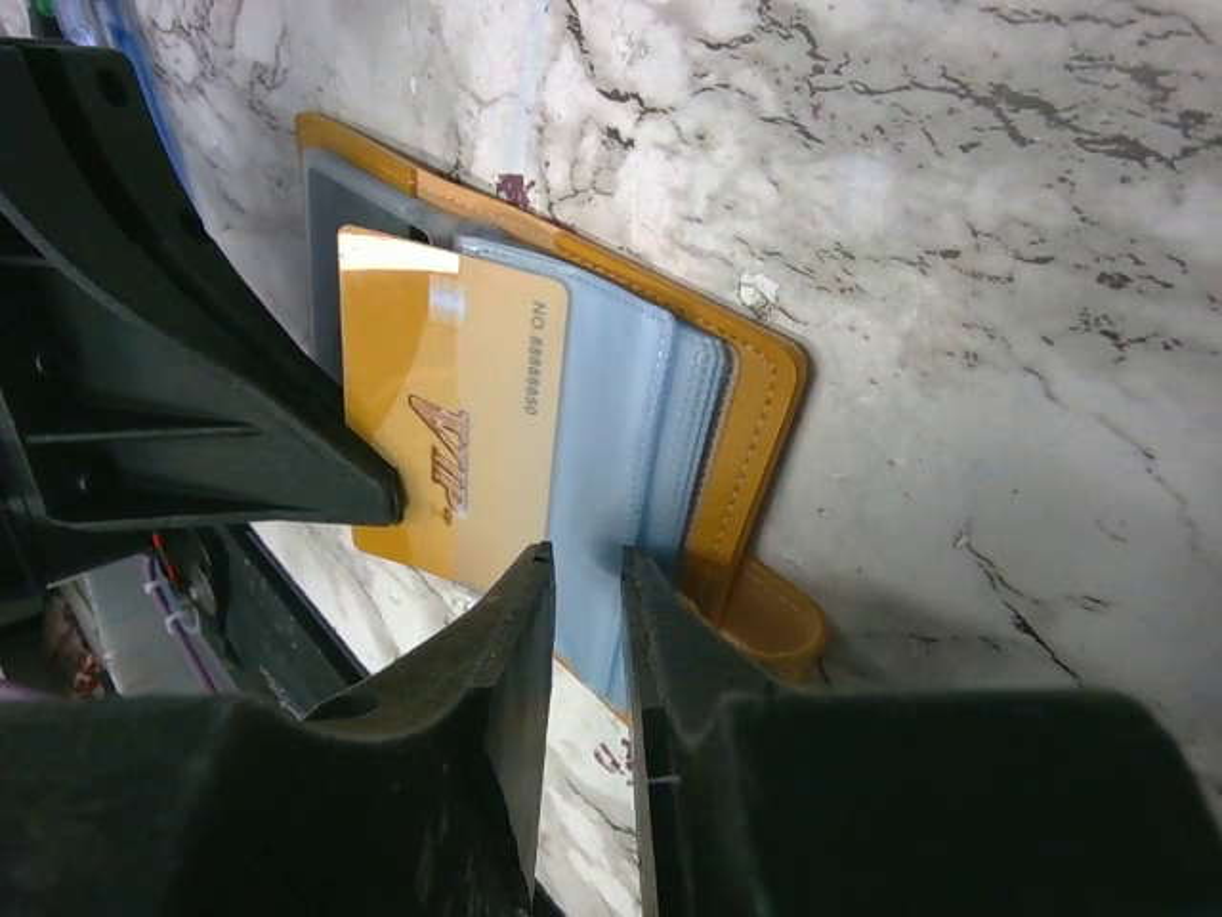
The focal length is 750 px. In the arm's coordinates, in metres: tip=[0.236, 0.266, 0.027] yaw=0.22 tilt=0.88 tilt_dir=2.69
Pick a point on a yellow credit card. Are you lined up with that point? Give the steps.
Yellow credit card: at (451, 335)
Spot straight below the gripper: (611, 550)
Error right in the image: about -0.038 m
Error up in the image: about 0.041 m
Image right, in the arm's axes = (cos(yaw), sin(yaw)) = (cos(0.22), sin(0.22)) = (0.976, 0.218)
Image up, in the arm's axes = (-sin(yaw), cos(yaw)) = (-0.218, 0.976)
Move = error right * image right + error up * image up = -0.038 * (0.976, 0.218) + 0.041 * (-0.218, 0.976) = (-0.046, 0.032) m
Target = tip + move = (0.236, 0.266) + (-0.046, 0.032) = (0.190, 0.298) m
Distance to move = sqrt((-0.046)^2 + 0.032^2) = 0.056 m
Lined up (within 0.02 m)? 0.056 >= 0.02, so no
